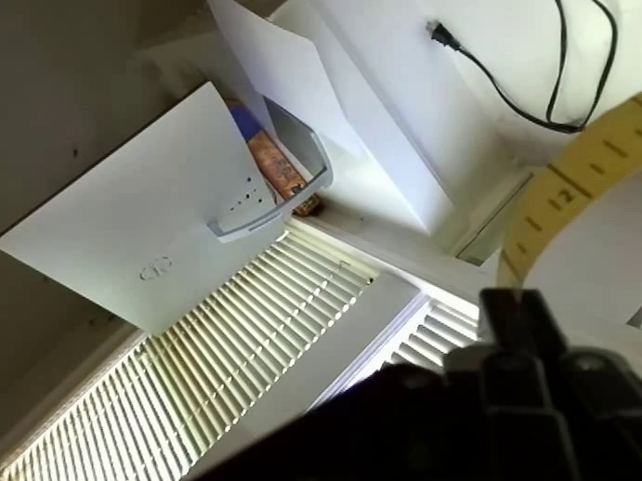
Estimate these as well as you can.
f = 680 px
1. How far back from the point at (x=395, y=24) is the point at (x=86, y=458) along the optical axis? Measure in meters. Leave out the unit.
0.42
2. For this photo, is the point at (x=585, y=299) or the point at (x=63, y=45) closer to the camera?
point at (x=585, y=299)
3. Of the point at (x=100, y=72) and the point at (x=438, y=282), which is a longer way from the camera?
point at (x=100, y=72)
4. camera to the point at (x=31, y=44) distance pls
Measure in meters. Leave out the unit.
1.76
